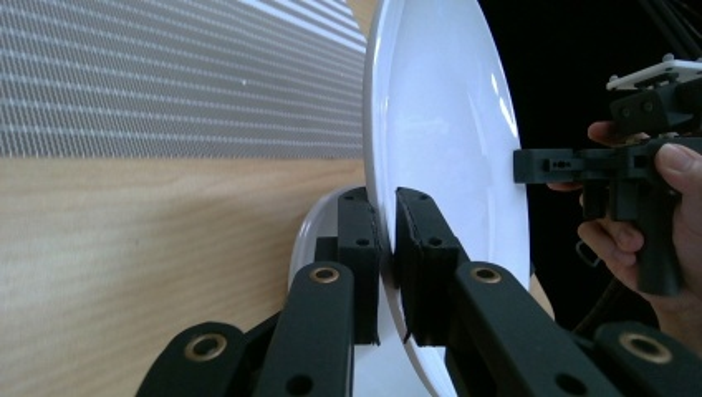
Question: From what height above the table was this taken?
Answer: 16.5 cm

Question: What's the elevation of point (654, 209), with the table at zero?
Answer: 16.9 cm

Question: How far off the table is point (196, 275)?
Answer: 0.0 cm

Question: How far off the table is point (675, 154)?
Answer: 19.3 cm

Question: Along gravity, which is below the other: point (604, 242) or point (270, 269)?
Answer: point (270, 269)

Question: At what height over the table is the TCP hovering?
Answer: 10.4 cm

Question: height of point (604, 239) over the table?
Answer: 13.1 cm

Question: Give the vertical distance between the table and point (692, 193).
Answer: 19.0 cm

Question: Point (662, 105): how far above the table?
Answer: 20.5 cm

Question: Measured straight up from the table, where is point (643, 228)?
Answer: 15.7 cm

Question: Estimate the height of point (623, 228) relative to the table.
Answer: 14.7 cm

